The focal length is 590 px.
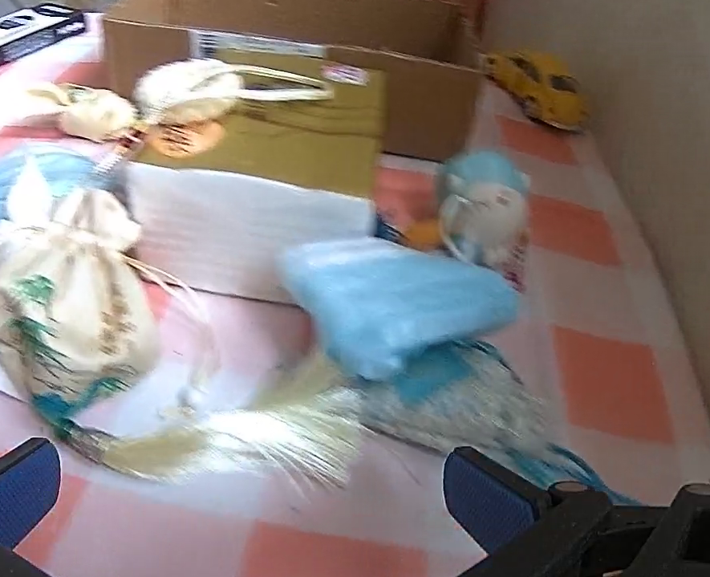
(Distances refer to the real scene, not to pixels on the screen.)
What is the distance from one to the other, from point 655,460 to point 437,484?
0.320ft

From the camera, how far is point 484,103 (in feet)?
1.459

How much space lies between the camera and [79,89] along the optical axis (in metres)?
0.324

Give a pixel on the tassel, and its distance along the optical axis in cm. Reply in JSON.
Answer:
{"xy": [243, 442], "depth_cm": 19.4}

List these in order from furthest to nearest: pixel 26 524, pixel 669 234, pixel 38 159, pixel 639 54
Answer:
pixel 639 54, pixel 669 234, pixel 38 159, pixel 26 524

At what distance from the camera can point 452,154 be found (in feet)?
1.161

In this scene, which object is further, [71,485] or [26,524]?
[71,485]

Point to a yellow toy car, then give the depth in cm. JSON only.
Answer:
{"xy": [540, 89], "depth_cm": 42.6}

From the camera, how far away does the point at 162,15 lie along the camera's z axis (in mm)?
401

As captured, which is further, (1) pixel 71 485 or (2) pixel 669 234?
(2) pixel 669 234

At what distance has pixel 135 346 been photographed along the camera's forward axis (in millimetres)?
189

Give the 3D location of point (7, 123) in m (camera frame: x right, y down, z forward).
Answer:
(-0.227, -0.114, 0.340)

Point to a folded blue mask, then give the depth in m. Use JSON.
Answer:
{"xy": [395, 306], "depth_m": 0.193}

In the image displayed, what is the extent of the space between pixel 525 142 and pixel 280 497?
12.42 inches

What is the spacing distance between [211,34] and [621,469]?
29.5 cm

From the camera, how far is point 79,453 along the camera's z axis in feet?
0.587

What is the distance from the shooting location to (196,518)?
17.1 centimetres

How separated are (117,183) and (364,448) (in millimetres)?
137

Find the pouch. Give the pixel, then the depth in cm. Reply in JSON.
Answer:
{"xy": [66, 306], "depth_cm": 17.7}

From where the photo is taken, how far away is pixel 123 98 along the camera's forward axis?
0.334 metres

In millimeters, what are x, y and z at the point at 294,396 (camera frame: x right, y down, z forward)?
(-21, 38, 206)
